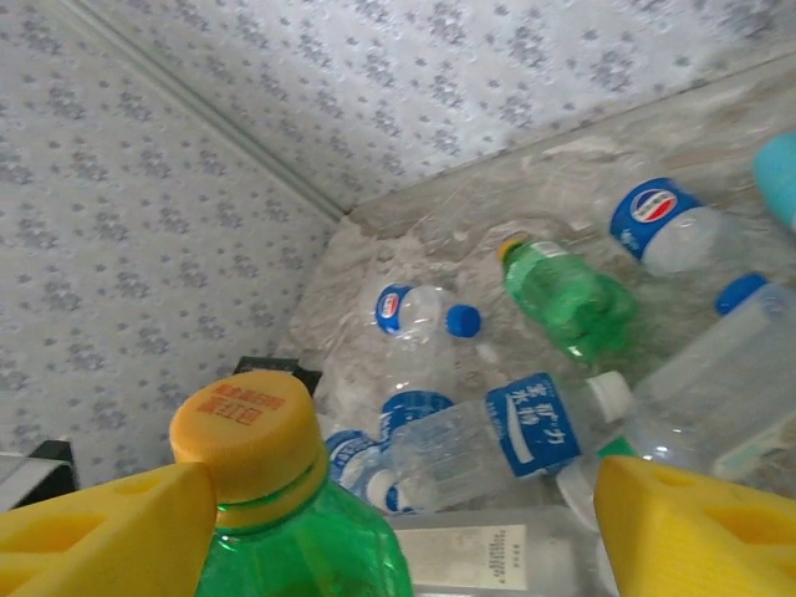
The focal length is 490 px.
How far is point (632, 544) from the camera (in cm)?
8.0
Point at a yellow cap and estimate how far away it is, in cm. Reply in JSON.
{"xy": [250, 425], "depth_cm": 9.3}
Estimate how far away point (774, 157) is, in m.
0.30
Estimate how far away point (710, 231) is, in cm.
29.9
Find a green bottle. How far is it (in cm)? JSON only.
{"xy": [585, 310], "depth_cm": 32.3}
